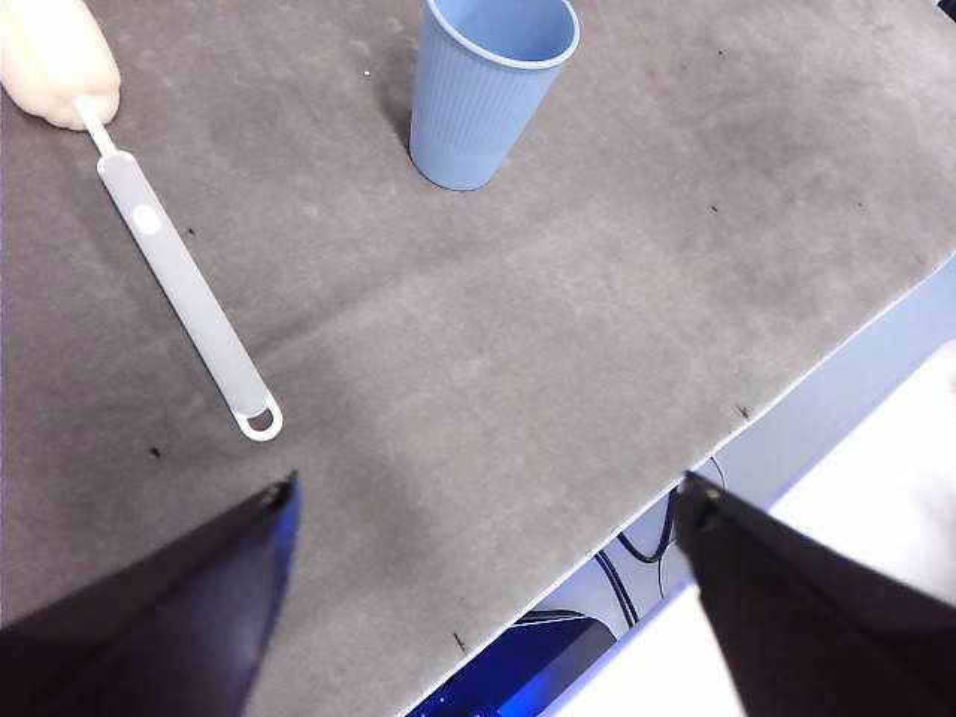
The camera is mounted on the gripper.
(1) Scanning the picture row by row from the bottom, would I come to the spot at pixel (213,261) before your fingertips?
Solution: no
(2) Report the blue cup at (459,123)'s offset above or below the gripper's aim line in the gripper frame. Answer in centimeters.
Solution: 6.3 up
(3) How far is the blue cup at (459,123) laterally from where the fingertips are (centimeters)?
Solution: 1.6 left
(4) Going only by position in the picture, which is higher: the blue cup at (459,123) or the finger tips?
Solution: the blue cup at (459,123)
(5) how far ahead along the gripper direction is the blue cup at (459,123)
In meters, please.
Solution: 0.265
